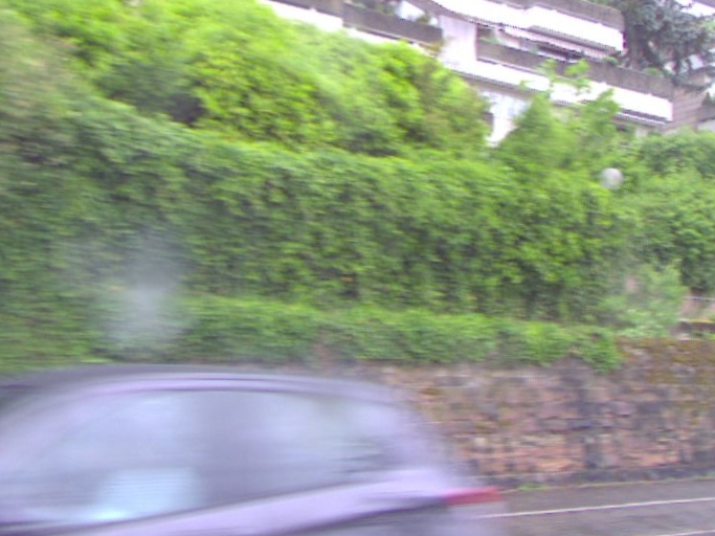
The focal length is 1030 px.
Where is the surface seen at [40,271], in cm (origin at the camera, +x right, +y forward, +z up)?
(-309, 978, -2)

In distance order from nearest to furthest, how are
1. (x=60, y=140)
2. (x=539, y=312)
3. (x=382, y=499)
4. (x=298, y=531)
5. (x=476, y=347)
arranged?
(x=298, y=531), (x=382, y=499), (x=60, y=140), (x=476, y=347), (x=539, y=312)

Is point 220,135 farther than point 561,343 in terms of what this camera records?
No

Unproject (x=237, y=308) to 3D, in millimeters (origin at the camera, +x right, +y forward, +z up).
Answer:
(-1282, 10926, -402)

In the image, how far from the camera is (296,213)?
12344 millimetres

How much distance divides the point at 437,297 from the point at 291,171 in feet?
9.55

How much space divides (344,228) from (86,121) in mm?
3714

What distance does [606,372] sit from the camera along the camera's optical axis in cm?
1504

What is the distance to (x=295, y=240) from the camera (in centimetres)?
1228

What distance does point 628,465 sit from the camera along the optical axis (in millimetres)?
14709

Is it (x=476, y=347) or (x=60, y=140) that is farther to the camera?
(x=476, y=347)

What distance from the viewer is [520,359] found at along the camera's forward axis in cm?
1389

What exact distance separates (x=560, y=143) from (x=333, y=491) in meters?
12.6

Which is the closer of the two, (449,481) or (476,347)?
(449,481)

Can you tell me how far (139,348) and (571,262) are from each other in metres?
7.90

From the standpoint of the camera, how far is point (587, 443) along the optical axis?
1435cm

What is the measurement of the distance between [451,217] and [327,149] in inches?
81.1

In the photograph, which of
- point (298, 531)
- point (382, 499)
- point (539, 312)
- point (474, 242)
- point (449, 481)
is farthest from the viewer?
point (539, 312)

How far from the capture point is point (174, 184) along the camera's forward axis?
437 inches

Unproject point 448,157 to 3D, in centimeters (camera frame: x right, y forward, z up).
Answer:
(111, 1410, 136)

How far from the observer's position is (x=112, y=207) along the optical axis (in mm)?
10599

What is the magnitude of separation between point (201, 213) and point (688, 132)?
43.1 feet

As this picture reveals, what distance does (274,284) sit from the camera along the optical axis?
1221cm
